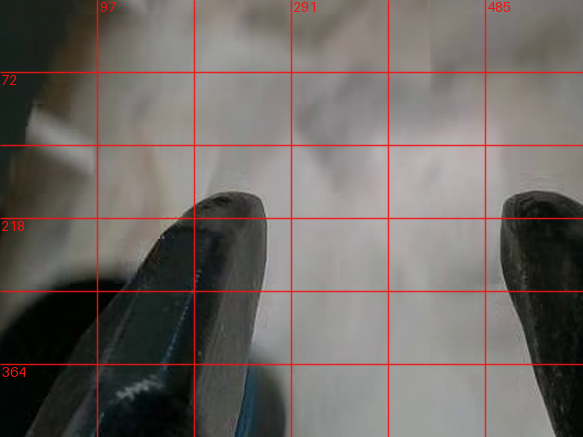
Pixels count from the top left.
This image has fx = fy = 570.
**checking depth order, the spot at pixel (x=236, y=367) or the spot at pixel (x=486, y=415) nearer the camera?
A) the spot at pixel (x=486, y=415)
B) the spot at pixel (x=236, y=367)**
B

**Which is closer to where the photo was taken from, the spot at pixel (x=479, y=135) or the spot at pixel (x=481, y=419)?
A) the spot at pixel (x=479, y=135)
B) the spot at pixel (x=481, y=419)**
B

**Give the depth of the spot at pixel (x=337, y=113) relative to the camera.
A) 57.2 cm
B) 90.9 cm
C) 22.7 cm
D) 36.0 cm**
B

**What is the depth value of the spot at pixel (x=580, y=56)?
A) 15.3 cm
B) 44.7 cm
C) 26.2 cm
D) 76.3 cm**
D

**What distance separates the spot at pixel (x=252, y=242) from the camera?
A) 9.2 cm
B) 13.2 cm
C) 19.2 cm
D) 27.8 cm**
A

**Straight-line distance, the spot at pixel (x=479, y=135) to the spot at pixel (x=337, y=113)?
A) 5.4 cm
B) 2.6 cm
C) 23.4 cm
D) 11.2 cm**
C

